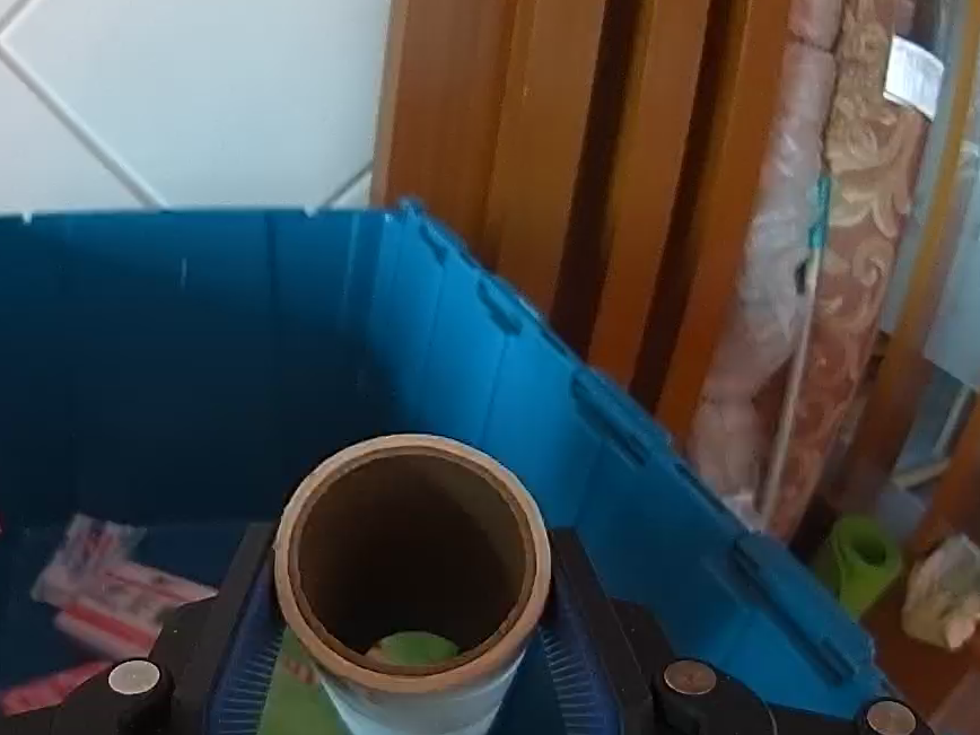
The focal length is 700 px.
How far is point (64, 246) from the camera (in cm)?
48.8
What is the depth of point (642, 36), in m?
0.69
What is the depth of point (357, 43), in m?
0.72
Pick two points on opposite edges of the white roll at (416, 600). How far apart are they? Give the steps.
True span ≈ 4.5 cm
Endpoints: (275, 534), (527, 652)
Span in the image = sqrt((527 - 275)^2 + (652 - 534)^2) = 278 px
